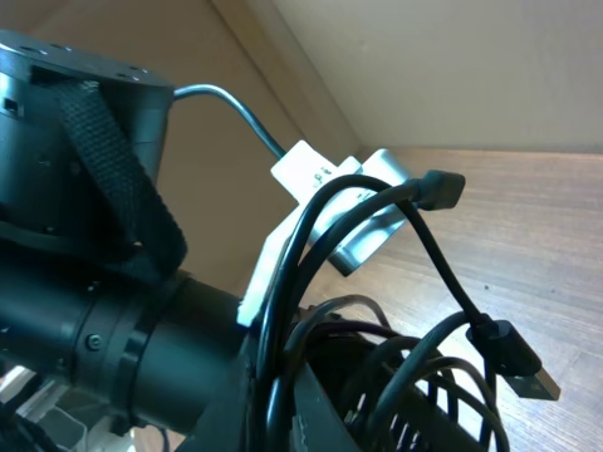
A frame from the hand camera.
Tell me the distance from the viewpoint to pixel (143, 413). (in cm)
Somewhere near 14.0 centimetres.
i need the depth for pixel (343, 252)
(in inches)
Its depth is about 5.5 inches.
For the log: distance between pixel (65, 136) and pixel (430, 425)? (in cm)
Roughly 15.7 centimetres.
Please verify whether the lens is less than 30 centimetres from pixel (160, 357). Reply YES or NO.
YES.
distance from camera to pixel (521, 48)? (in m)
Around 0.552 metres.
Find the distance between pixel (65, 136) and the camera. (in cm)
Maybe 11.7 centimetres.
